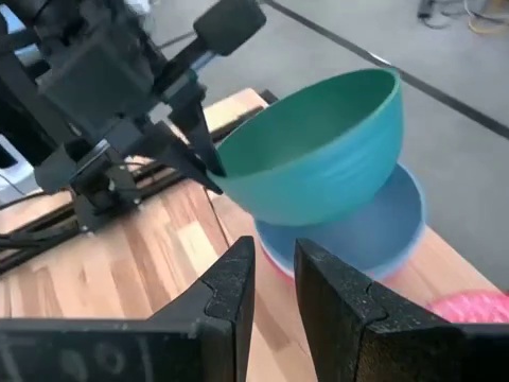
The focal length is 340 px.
| the pink speckled bowl at pixel (493, 311) up/down from approach axis (gripper frame) | down 85 mm |
| the pink speckled bowl at pixel (493, 311) forward offset from the fingertips along the gripper's pointing direction | 74 mm |
| the pink speckled bowl at pixel (493, 311) lateral side relative to the gripper | right |
